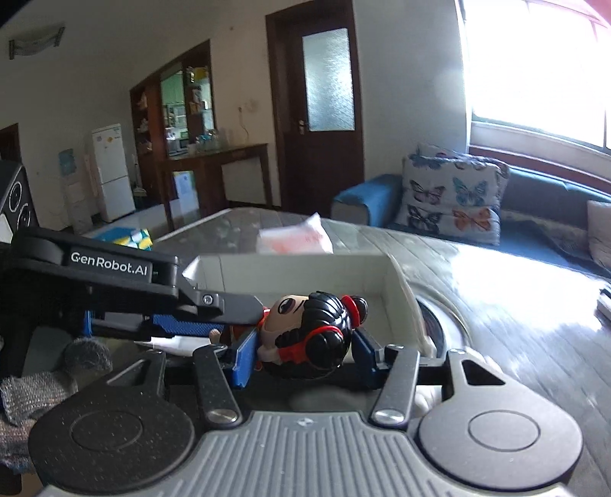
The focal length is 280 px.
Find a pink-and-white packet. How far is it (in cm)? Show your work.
Location: (294, 239)
Edges: (257, 235), (326, 233)
Size in pixels = sqrt((326 - 257)**2 + (235 - 233)**2) = 69 px
Physical size ~ 12.1 cm
Depth = focal length * physical size / size in pixels = 280 * 12.1 / 69 = 49.1 cm
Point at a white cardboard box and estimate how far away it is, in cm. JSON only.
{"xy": [302, 273], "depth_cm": 41.6}
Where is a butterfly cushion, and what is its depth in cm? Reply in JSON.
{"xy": [451, 199], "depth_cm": 144.8}
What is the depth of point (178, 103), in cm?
376.4
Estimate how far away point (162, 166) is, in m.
2.50
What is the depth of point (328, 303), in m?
0.14
